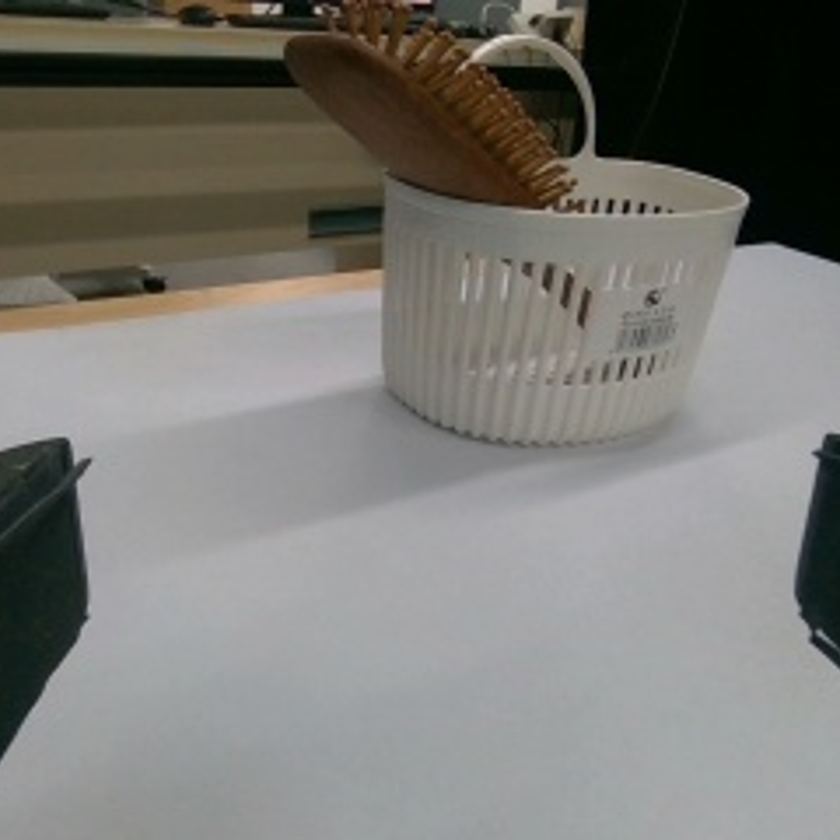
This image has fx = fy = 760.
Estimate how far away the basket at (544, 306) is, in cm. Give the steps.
True size ≈ 14.4 cm
Edge pixels: (385, 197), (711, 306)
Size in pixels = √((711 - 385)² + (306 - 197)²) = 344 px
Distance from the camera = focal length · true size / size in pixels = 760 · 14.4 / 344 = 31.8 cm
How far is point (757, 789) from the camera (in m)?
0.184
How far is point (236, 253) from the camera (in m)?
1.567
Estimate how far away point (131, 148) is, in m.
1.366
